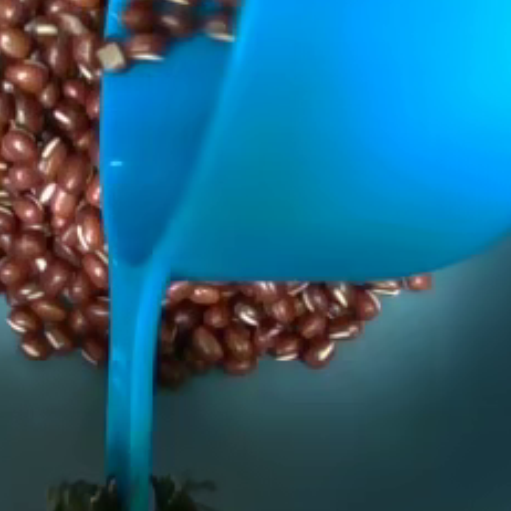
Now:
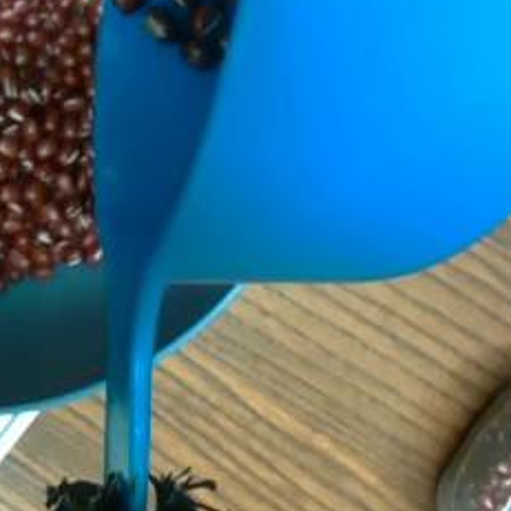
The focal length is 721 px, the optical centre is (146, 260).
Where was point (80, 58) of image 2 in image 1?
hidden
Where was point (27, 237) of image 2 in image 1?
[223, 313]
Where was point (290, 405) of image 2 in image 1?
out of view
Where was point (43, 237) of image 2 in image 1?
[245, 316]
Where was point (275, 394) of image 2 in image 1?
out of view
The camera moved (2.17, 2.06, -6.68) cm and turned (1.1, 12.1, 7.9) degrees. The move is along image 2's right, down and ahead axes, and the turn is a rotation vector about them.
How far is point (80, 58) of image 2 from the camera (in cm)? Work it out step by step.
Match in image 1: hidden, so can't triangulate
Depth by eye ≈ 20.6 cm
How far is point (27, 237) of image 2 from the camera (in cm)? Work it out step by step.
Match in image 1: (223, 313)
Lens distortion: small
Without the rotation = (223, 313) rotated by (-1.1, -12.1, -7.9) degrees = (78, 326)
Disparity in y = 326 − 237 = 89 px
Pixels from centre = 326 − 260 = 66 px
Depth = (focal length × move down − pixels from centre × move ahead) ÷ disparity = (721 × 2.06 − 66 × (-6.68)) ÷ 89 = (1485.26 − (-440.88)) ÷ 89 = 1926.14 ÷ 89 = 21.6 cm
